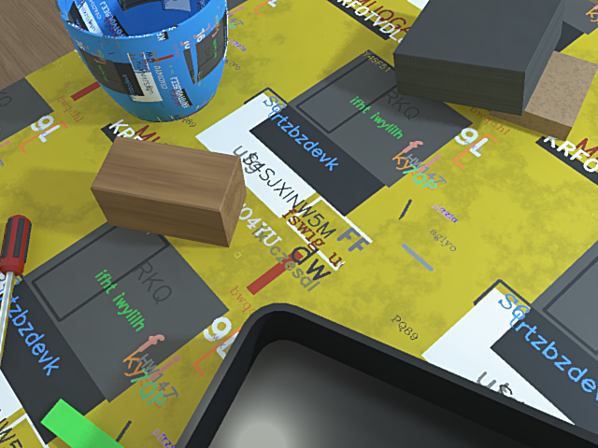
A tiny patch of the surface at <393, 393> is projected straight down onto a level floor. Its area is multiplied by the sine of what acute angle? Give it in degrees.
About 89 deg.
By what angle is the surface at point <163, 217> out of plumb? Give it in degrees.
About 0 deg.
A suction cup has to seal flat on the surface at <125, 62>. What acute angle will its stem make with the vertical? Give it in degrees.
About 88 deg.
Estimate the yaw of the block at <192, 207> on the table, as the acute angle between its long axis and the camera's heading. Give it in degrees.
About 75 deg.
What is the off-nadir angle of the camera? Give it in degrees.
About 33 deg.
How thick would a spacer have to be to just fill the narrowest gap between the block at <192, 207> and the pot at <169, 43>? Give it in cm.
About 4.7 cm.
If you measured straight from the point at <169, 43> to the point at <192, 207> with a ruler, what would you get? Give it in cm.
About 13.3 cm.
